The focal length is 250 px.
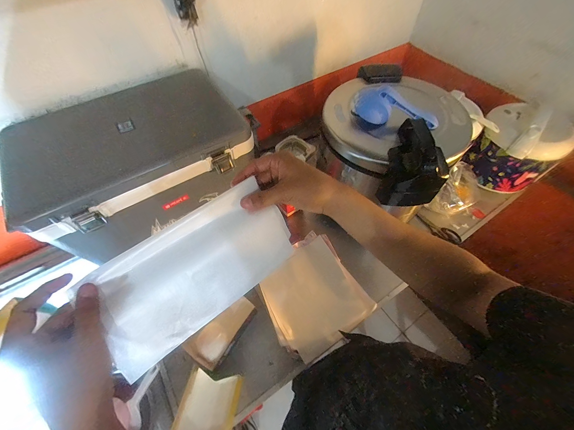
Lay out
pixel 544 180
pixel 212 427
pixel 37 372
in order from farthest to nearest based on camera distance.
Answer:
1. pixel 544 180
2. pixel 212 427
3. pixel 37 372

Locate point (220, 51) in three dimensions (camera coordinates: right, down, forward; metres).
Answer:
(-0.200, -0.493, 0.737)

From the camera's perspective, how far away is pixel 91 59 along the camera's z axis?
58.8 cm

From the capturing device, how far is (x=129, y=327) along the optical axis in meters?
0.276

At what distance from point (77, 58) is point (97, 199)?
0.364 m

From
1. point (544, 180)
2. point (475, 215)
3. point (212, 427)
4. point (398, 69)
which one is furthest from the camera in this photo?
point (544, 180)

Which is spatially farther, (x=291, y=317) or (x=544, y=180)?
(x=544, y=180)

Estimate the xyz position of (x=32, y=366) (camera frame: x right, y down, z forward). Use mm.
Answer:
(-234, 140, 225)

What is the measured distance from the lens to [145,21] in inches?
23.40

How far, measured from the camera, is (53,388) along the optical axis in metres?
0.229

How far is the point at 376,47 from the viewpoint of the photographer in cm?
106.9

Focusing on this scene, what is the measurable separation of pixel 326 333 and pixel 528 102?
0.969 meters

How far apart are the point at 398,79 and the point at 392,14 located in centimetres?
50.3

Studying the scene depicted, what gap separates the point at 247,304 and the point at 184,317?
402mm

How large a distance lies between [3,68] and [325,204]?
0.739 m

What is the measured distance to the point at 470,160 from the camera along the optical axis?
85.6 centimetres

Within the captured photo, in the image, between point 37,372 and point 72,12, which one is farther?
point 72,12

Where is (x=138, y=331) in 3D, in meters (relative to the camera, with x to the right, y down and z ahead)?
(-0.170, 0.134, 0.281)

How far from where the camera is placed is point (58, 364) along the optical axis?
0.782 ft

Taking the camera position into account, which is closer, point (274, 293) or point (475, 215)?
point (274, 293)

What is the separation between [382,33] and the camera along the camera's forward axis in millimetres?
1015

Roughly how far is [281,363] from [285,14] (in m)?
1.018

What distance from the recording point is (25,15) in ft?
1.621
